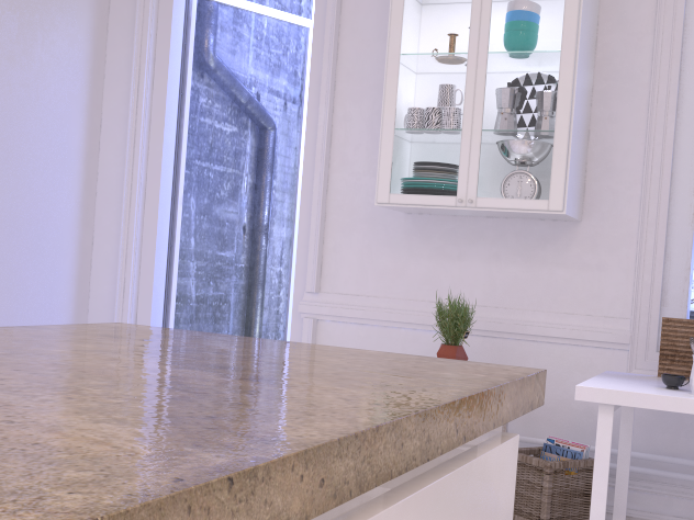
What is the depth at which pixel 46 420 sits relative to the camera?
60cm

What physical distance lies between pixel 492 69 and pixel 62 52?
7.42 feet

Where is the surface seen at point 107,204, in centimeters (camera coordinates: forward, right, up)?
(526, -130, 30)

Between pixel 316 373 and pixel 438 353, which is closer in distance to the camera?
pixel 316 373

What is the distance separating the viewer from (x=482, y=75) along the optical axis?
13.4 ft

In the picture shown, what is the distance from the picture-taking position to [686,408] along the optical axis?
313 cm

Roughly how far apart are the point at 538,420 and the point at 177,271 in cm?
217

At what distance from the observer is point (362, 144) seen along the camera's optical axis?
4694 mm

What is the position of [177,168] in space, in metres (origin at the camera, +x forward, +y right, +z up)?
(5.35, -0.93, 0.50)

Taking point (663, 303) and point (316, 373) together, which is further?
point (663, 303)

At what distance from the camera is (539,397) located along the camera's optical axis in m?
1.20

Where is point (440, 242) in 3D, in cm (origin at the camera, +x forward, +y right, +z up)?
(453, 43, 8)

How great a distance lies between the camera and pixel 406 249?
4.59 meters

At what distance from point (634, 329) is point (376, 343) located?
1.18 metres

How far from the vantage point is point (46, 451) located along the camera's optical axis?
51 centimetres

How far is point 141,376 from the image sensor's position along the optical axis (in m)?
0.85

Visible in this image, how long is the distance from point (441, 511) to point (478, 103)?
3381mm

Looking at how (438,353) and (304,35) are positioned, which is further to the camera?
(304,35)

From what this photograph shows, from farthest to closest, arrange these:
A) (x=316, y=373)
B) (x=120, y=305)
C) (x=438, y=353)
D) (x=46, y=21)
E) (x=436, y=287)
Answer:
(x=120, y=305), (x=46, y=21), (x=436, y=287), (x=438, y=353), (x=316, y=373)

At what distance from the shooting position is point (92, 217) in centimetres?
527

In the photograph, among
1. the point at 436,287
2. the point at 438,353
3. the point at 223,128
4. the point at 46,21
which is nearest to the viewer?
the point at 438,353

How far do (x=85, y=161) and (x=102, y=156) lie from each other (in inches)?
4.9

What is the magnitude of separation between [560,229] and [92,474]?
4003 mm
